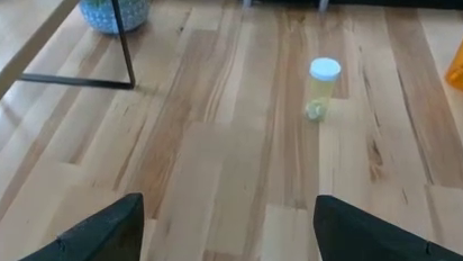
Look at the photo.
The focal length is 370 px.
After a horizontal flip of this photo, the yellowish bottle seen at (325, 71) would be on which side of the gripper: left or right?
Left

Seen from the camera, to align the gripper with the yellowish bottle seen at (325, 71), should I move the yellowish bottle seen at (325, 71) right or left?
Left

